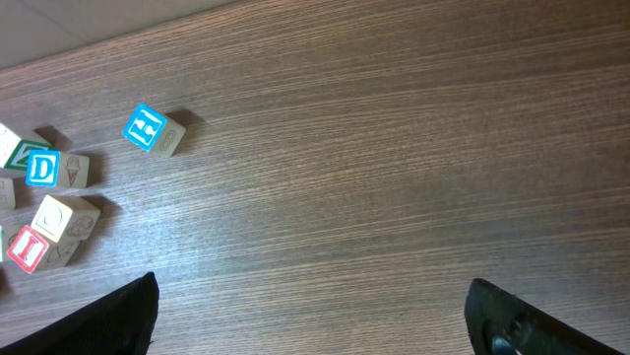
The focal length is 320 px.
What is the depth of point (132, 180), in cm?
28.2
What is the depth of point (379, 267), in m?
0.246
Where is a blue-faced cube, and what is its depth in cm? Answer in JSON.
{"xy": [154, 132], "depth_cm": 25.0}
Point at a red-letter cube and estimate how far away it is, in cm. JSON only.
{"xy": [30, 247], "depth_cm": 25.5}
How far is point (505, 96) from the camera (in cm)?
24.6
